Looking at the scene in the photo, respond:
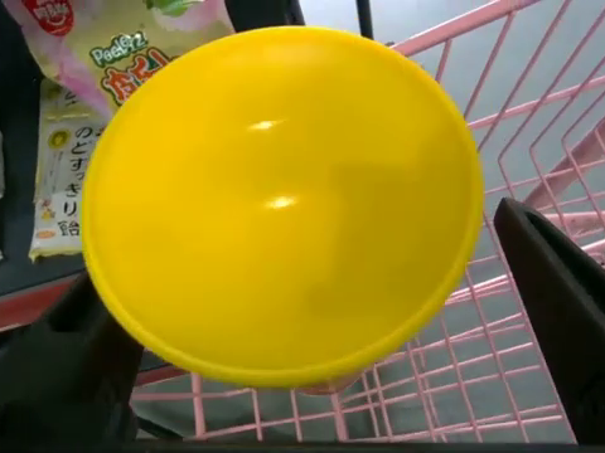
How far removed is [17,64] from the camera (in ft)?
1.739

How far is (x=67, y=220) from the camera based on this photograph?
0.434m

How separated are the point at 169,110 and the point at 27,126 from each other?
558 millimetres

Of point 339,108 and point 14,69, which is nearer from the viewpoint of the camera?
point 339,108

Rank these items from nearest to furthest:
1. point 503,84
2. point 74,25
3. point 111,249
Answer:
point 111,249, point 74,25, point 503,84

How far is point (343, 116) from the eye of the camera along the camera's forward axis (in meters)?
0.095

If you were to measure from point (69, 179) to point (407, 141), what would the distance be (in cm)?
45.1

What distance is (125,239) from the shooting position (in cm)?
7.6

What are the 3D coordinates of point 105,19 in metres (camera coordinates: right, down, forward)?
(-0.145, -0.153, 0.307)

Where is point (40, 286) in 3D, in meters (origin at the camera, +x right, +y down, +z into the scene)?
(-0.278, 0.064, 0.442)

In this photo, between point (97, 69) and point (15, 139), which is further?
point (15, 139)

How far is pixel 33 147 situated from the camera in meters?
0.516

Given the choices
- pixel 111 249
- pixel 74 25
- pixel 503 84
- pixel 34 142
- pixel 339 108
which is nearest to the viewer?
pixel 111 249

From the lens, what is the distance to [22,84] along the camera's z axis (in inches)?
21.76

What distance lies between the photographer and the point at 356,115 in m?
0.093

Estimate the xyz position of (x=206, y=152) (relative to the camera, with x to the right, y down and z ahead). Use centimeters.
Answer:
(-2.2, -1.7, 9.5)

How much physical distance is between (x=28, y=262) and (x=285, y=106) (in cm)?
46.8

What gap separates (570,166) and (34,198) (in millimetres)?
550

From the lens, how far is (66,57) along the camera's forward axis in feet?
1.076

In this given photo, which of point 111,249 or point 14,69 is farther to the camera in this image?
point 14,69

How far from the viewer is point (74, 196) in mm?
439

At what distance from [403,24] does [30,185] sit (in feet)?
3.298
